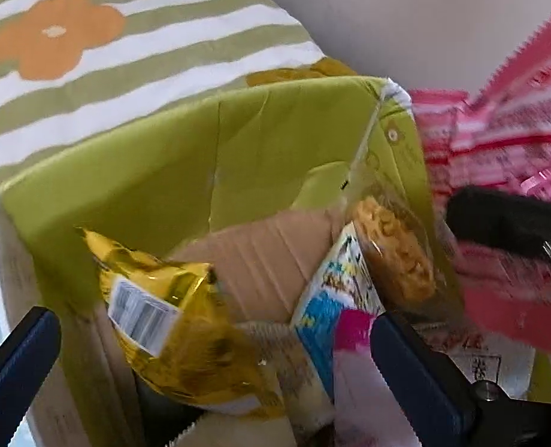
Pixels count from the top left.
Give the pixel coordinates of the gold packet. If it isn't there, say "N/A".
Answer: (174, 319)
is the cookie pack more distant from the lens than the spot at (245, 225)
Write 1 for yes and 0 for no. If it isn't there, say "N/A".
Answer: 0
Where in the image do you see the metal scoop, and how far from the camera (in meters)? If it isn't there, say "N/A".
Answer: N/A
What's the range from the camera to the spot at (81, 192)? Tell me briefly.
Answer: 0.158m.
